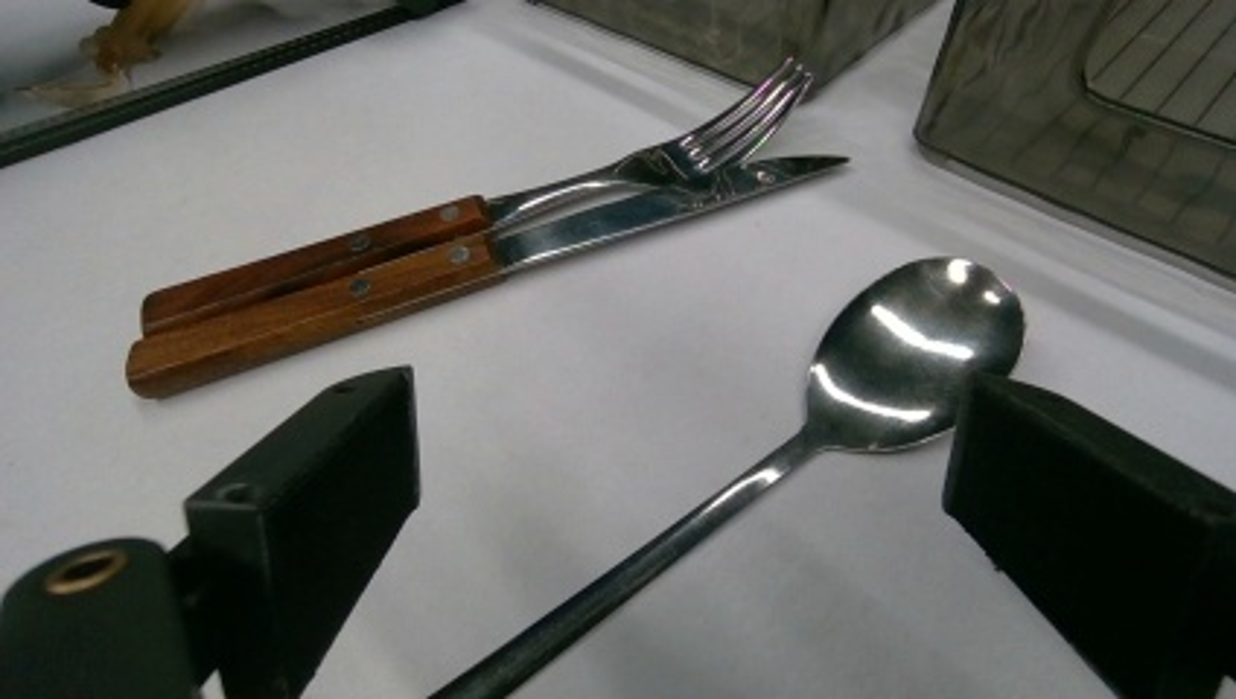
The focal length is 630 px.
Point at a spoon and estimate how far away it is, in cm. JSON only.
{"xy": [928, 327], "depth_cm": 13.4}
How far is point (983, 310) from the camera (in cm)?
13.2
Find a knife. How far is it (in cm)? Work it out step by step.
Position in the image: (202, 350)
Edges: (126, 375), (758, 161)
Size in the image = sqrt((758 - 126)**2 + (375 - 161)**2) = 667 px
Real size ~ 17.9 cm
Distance = focal length * real size / size in the image = 630 * 17.9 / 667 = 16.9 cm
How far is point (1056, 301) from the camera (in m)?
0.155
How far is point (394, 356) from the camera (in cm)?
16.5
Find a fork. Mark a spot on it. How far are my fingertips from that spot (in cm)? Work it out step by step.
Where the fingertips would meet: pixel (667, 398), depth ~ 11.2 cm
Fork: pixel (715, 147), depth ~ 19.4 cm
Ahead = object depth - fingertip depth = 19.4 - 11.2 = 8.2 cm
Right of the fingertips ~ 2.2 cm
Down from the fingertips ~ -7.1 cm
Total distance = sqrt(ahead**2 + right**2 + down**2) = sqrt(8.2**2 + 2.2**2 + (-7.1)**2) = 11.1 cm
